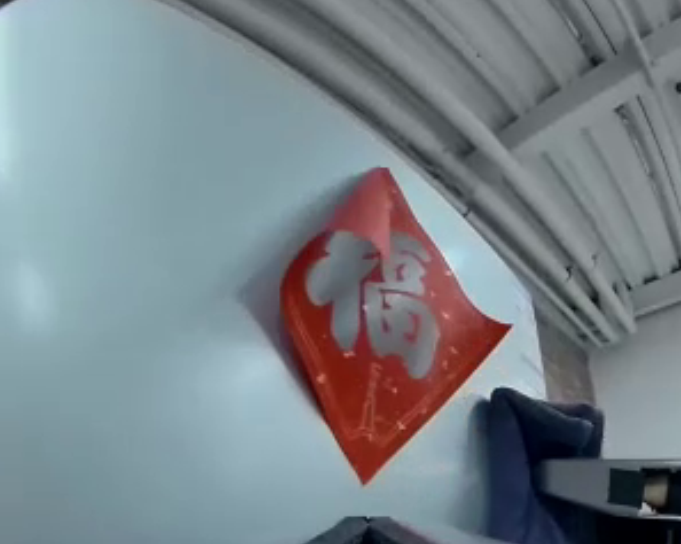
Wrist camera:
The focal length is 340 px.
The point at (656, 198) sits 171 centimeters from the camera.
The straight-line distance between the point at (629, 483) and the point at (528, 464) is 7 centimeters.
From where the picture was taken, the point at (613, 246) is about 206 centimeters away.
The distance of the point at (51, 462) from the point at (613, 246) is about 281 centimeters.
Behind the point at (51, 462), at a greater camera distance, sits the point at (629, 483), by 5 centimeters.
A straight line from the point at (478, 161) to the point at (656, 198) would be 127 centimeters long.
